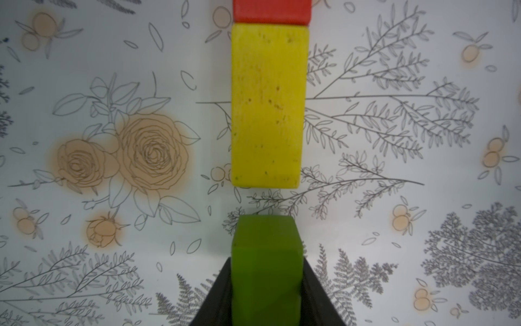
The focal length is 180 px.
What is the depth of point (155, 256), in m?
0.12
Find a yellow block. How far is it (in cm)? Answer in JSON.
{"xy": [267, 104], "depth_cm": 7.3}
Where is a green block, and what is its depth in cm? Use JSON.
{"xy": [266, 248], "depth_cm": 7.4}
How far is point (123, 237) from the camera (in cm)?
11.3
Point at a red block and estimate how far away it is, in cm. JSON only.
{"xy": [272, 11], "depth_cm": 6.8}
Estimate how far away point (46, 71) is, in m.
0.10
